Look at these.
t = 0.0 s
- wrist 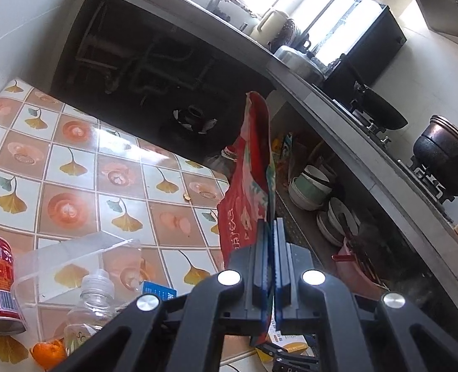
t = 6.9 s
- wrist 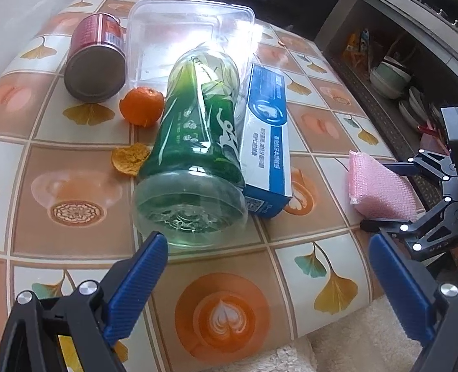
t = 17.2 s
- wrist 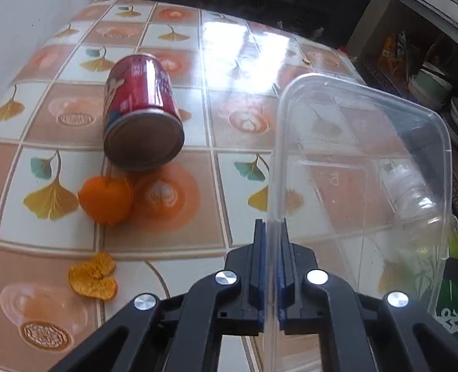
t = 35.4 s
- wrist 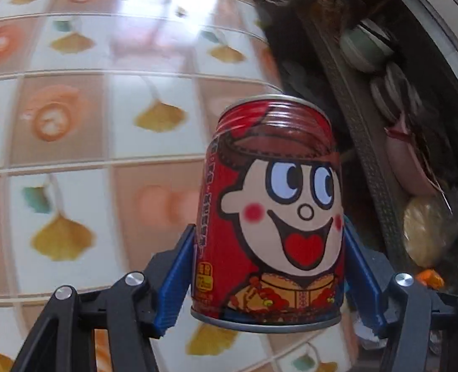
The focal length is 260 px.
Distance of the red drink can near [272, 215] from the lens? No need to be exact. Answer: roughly 9 centimetres
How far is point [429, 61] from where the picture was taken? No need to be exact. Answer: roughly 72 centimetres
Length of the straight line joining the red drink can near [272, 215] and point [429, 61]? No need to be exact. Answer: roughly 113 centimetres
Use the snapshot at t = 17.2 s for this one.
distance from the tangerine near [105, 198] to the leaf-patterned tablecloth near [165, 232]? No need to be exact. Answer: roughly 5 centimetres
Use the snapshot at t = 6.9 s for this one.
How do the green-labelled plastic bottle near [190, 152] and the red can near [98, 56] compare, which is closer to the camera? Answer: the green-labelled plastic bottle
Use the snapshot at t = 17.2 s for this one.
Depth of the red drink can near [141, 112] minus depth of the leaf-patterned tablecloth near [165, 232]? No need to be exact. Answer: roughly -3 centimetres
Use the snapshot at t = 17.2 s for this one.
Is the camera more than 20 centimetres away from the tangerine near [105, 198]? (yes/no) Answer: no
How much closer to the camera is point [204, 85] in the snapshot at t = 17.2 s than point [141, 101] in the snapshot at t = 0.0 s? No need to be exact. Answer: 111 centimetres
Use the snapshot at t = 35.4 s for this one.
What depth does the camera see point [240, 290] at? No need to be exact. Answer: roughly 9 centimetres
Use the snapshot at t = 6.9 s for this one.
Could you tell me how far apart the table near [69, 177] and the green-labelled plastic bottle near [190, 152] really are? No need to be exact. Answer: roughly 11 centimetres
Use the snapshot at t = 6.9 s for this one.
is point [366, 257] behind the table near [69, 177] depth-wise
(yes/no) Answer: yes
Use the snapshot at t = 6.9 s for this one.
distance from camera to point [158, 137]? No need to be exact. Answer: roughly 16 centimetres
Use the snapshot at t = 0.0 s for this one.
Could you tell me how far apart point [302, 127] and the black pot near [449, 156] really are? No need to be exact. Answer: roughly 72 centimetres
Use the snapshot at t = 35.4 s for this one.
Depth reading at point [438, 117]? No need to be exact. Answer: roughly 62 centimetres
